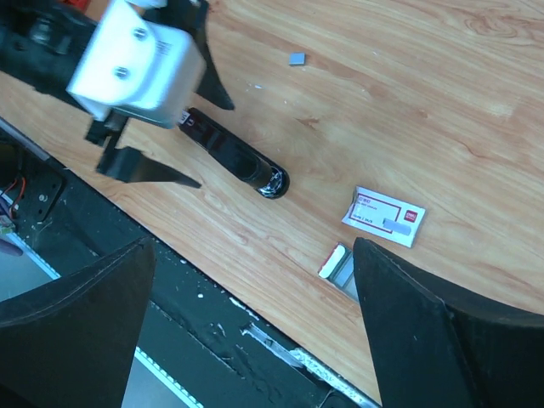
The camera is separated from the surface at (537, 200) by 33.1 cm.
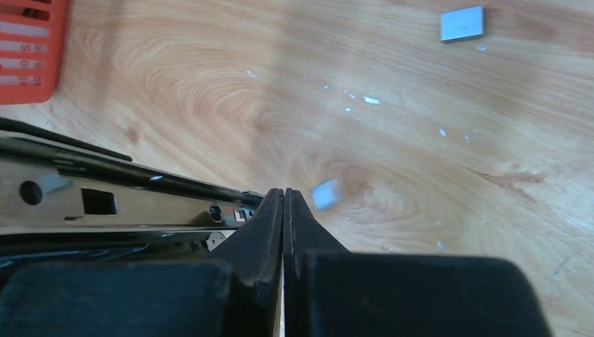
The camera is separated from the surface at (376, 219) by 19.1 cm.
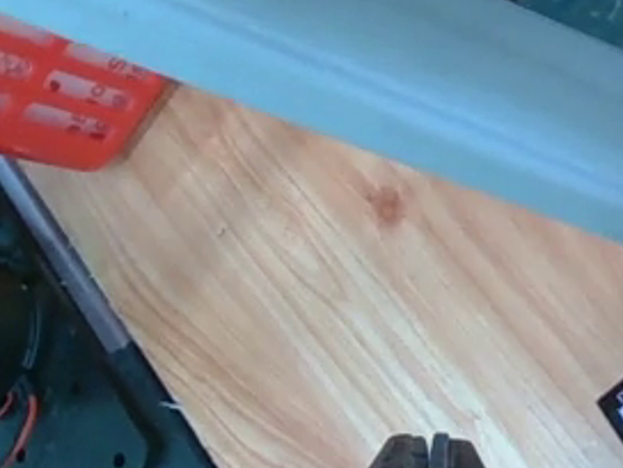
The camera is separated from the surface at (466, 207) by 33.5 cm.
